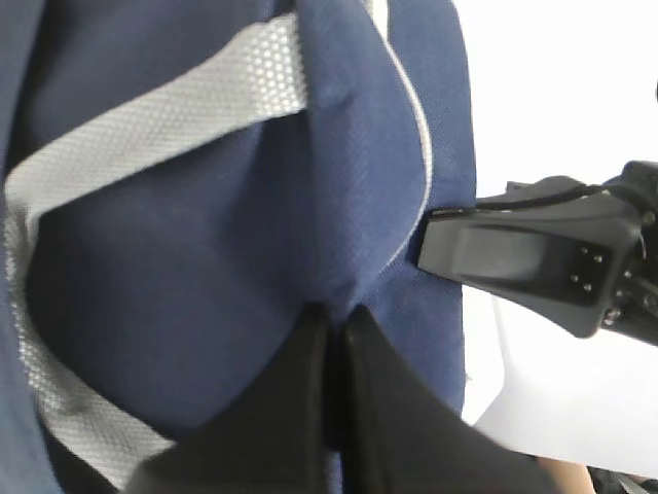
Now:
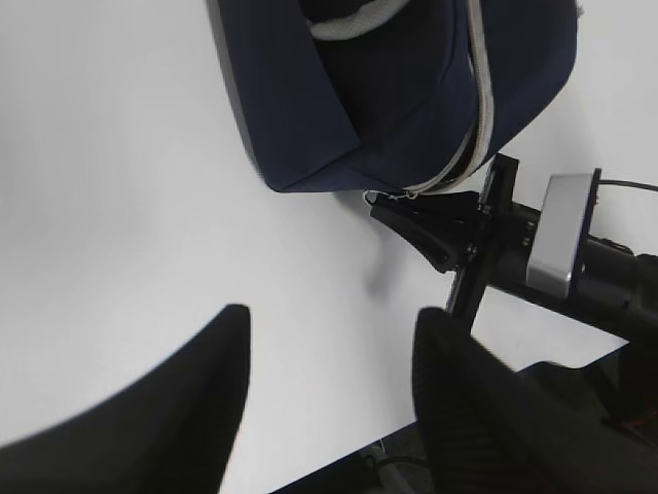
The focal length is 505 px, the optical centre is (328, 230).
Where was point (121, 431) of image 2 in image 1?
on the gripper
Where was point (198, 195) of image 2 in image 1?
out of view
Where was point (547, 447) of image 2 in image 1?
on the gripper
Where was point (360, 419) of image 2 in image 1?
out of view
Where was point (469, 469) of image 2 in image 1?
on the gripper
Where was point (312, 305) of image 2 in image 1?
out of view
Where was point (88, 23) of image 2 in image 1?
out of view
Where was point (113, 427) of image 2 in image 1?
on the gripper
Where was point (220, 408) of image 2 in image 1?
on the gripper
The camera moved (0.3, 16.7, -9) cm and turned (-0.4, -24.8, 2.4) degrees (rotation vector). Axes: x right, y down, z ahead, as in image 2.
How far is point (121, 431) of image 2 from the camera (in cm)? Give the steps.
In image 1: it moves with the camera, so can't triangulate
Depth ≈ 6.5 cm
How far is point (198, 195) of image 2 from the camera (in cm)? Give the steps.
In image 1: out of view, so can't triangulate
Depth ≈ 38.5 cm
